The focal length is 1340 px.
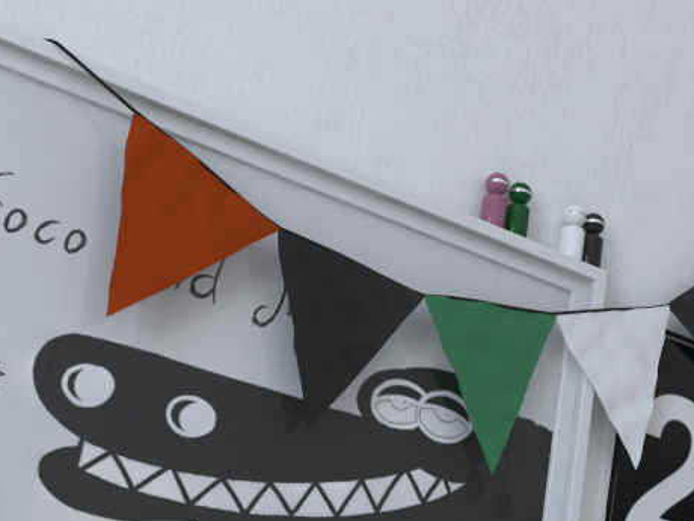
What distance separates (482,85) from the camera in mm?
1386

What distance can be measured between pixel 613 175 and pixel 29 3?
64 cm

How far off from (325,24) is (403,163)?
0.50 ft

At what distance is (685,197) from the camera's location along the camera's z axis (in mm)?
1501

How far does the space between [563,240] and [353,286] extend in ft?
0.92

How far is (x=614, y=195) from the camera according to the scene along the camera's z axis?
4.75ft

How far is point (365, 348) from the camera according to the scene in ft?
3.89

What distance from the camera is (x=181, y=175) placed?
3.71 ft

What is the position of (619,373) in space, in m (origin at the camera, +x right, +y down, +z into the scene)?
(0.27, 0.11, 1.35)

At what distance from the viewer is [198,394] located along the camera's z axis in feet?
3.65

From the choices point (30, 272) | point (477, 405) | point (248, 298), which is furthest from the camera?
point (477, 405)

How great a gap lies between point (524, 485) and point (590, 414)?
4.3 inches

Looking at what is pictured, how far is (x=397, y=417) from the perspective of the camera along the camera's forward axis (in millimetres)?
1209

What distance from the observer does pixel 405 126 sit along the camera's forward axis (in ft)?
4.34

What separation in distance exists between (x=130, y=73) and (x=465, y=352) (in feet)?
1.29

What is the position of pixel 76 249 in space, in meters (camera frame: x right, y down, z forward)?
(-0.22, -0.01, 1.09)

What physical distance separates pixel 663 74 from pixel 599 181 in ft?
0.57

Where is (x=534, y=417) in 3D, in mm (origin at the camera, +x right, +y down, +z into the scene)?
(182, 152, 1289)

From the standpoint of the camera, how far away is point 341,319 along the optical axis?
1.18m

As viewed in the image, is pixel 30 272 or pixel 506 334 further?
pixel 506 334

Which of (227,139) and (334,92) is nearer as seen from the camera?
(227,139)

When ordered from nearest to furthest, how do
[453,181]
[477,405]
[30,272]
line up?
[30,272]
[477,405]
[453,181]

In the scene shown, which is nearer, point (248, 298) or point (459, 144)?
point (248, 298)
